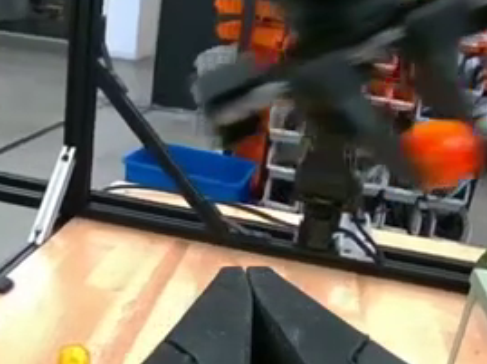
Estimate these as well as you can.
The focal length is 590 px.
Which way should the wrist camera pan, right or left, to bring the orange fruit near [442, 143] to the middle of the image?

right

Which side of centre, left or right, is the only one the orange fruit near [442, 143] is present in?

right

